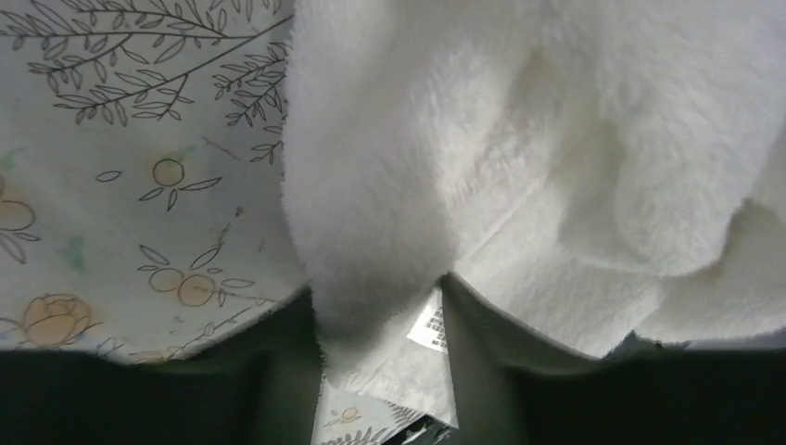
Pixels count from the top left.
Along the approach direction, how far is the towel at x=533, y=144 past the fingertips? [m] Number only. 0.018
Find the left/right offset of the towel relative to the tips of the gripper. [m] right: 0.045
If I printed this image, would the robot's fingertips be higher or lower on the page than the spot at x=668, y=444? higher
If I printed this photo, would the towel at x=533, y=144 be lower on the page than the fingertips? no
